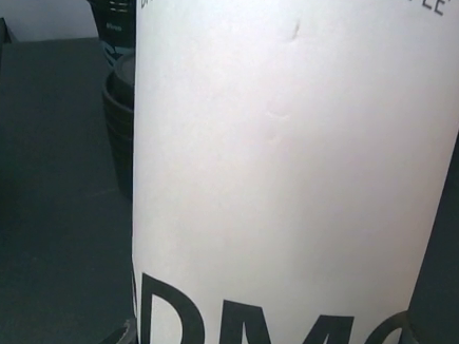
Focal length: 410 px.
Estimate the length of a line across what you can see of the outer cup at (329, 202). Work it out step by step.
True size ≈ 6.1 cm
Opposite edges: (133, 199), (438, 205)
Size in the image = sqrt((438 - 133)^2 + (205 - 199)^2) = 305 px
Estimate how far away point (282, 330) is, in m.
0.07
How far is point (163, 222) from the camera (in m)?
0.08
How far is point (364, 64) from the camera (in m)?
0.06
